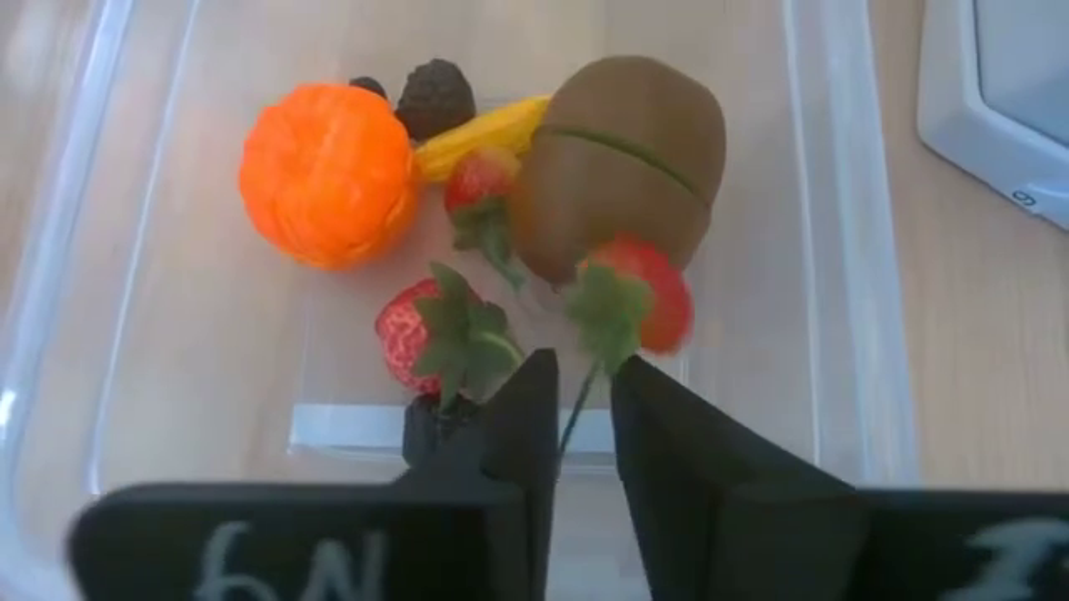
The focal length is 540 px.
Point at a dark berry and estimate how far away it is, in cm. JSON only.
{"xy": [436, 106], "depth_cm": 15.9}
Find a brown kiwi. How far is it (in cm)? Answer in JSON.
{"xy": [622, 172], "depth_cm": 12.4}
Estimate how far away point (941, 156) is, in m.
0.16
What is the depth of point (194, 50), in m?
0.21
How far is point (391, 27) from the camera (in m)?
0.20
